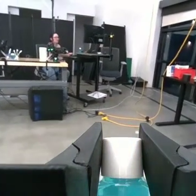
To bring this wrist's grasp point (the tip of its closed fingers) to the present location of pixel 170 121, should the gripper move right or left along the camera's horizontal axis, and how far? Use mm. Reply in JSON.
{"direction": "right", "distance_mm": 1182}

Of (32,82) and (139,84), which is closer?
(32,82)

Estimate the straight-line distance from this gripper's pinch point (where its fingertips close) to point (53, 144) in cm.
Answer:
203.9

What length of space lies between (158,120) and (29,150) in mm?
2015

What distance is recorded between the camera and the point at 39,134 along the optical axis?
2227mm

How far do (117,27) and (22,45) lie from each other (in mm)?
2607

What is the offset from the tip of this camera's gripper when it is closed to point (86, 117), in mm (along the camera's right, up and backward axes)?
(-198, -290, -2724)

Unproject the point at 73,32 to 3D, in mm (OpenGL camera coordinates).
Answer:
(-646, 1745, -4757)

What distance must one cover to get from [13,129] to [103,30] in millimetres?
2237

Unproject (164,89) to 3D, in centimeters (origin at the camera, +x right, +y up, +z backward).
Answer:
(185.9, 23.4, -484.5)

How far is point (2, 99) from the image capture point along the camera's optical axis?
3.209 m

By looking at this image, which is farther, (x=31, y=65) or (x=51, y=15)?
(x=51, y=15)

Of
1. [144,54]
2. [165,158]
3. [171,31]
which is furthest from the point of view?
[144,54]

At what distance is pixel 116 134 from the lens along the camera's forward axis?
7.661 ft

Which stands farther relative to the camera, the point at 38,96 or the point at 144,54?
the point at 144,54

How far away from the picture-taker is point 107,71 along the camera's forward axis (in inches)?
159.92

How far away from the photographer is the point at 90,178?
0.061 meters

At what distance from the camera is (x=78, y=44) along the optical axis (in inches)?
199.23

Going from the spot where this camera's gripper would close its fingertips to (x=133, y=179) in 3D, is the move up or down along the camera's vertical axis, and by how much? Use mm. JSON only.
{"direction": "down", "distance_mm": 20}

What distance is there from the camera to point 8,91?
2975 millimetres

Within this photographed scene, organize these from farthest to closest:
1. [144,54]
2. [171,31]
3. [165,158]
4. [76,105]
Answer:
1. [144,54]
2. [171,31]
3. [76,105]
4. [165,158]

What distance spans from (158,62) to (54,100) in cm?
355.5

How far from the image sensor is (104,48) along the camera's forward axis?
3.553 meters

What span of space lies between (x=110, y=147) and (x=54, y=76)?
2879 mm

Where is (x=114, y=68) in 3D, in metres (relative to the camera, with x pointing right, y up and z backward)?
(0.387, 0.685, -4.077)

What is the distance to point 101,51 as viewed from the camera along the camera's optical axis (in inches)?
135.61

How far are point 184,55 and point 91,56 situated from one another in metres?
2.410
